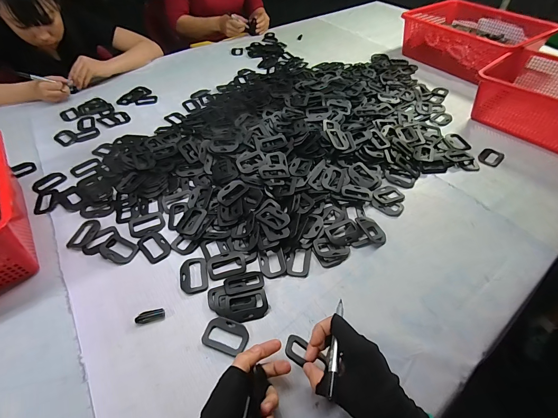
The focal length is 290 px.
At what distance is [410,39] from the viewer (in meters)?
1.006

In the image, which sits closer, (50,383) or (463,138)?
(50,383)

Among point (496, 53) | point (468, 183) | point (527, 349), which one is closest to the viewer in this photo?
point (468, 183)

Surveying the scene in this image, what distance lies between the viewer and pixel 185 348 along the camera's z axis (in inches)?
15.66

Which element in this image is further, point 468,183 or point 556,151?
point 556,151

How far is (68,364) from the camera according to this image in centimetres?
38.5

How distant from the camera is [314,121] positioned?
0.698 metres

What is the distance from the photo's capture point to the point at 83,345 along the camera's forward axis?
1.314ft

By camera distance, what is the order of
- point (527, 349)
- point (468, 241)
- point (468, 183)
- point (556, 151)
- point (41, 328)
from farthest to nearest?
point (527, 349) > point (556, 151) > point (468, 183) > point (468, 241) > point (41, 328)

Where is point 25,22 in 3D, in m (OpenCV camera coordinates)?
(-0.752, -0.552, 0.874)

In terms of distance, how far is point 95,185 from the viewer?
60.9 cm

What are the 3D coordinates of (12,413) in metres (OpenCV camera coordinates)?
(-0.321, 0.247, 0.355)

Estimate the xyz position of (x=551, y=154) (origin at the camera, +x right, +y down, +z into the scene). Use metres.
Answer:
(0.627, -0.124, 0.677)

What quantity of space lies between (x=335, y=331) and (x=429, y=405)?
0.153m

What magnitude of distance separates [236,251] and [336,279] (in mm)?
171

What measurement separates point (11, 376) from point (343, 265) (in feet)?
1.569

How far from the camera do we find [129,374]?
14.75 inches

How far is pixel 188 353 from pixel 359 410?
0.223 metres

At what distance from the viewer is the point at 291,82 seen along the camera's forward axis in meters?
0.850

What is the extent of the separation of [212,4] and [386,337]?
1.367 metres

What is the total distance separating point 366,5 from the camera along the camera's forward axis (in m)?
1.551

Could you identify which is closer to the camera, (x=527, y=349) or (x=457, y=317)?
(x=457, y=317)

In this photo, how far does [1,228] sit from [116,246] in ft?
0.502
